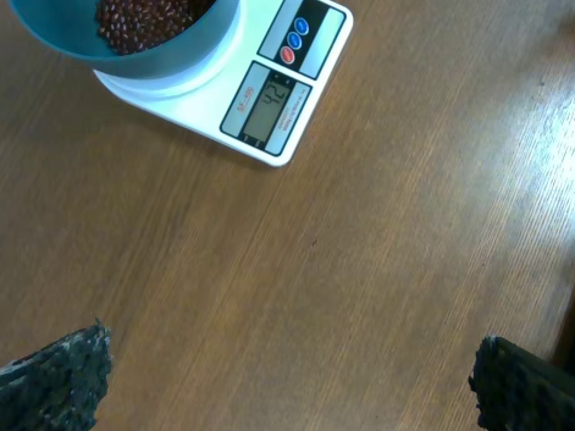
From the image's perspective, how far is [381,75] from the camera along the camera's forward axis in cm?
34.5

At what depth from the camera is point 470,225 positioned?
31.7 cm

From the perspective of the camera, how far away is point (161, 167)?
35.1cm

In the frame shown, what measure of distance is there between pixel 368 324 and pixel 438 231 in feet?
0.310

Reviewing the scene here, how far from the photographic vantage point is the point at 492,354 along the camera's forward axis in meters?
0.091

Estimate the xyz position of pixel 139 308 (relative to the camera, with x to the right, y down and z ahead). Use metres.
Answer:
(-0.123, 0.077, 0.333)

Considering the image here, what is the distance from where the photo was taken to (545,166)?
0.318 meters

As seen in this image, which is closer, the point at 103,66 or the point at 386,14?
the point at 103,66

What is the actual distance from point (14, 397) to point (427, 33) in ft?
1.247

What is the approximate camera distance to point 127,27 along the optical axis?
12.86 inches

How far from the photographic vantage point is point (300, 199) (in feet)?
1.096

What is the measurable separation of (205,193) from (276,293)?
0.343 feet

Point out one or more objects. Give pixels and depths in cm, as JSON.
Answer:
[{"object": "scale", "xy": [272, 98], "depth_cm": 33.1}]

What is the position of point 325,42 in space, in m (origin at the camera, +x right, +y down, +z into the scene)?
(0.032, -0.148, 0.337)

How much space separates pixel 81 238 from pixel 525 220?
1.226 feet

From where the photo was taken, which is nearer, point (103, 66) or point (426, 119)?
point (103, 66)

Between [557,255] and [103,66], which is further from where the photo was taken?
[557,255]

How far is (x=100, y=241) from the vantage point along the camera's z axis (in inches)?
13.62
